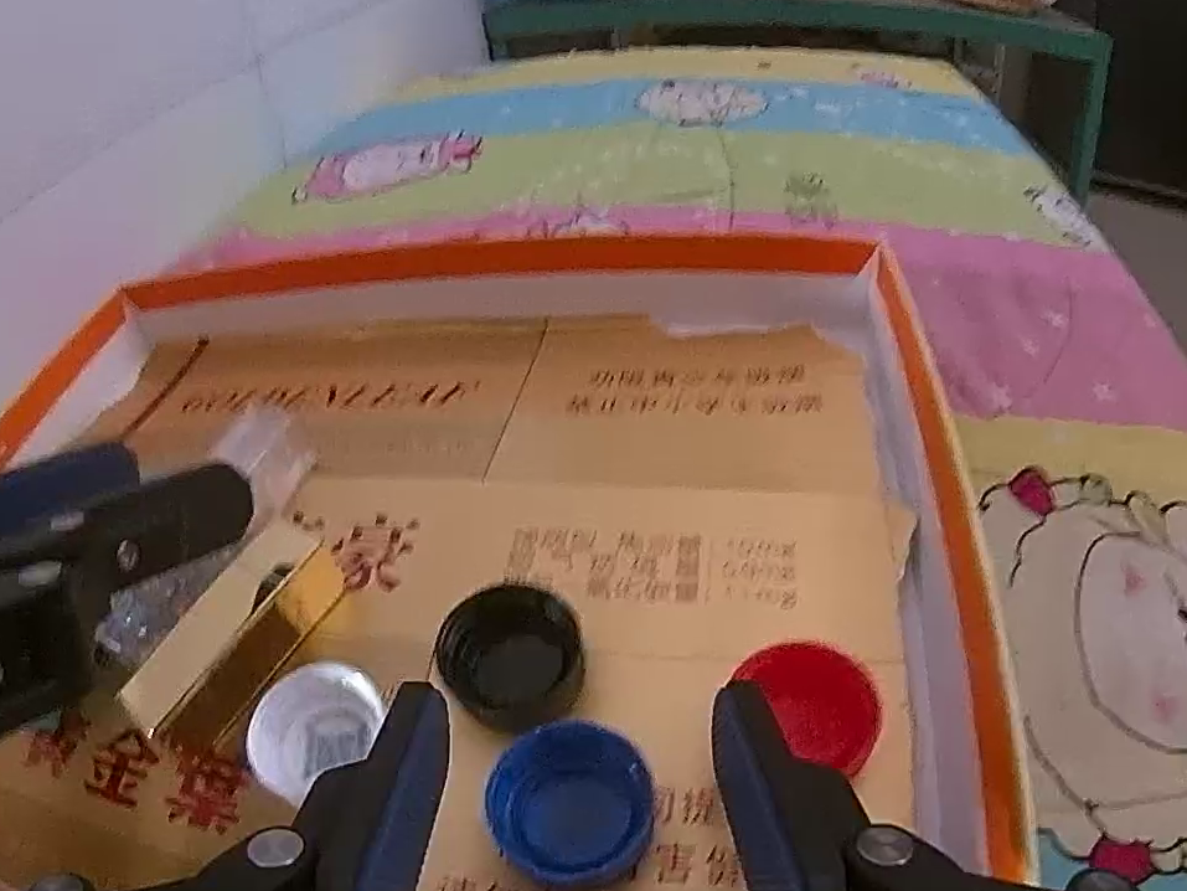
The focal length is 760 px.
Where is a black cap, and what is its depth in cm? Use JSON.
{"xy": [511, 639], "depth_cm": 15.9}
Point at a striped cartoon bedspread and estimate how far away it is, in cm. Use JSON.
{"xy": [1154, 631], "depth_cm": 14.9}
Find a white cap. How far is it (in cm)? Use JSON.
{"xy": [316, 730], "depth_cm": 15.1}
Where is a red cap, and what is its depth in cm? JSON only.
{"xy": [813, 705], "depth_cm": 14.0}
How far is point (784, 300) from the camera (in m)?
0.237
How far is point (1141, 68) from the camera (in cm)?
127.0
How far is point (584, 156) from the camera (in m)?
0.390
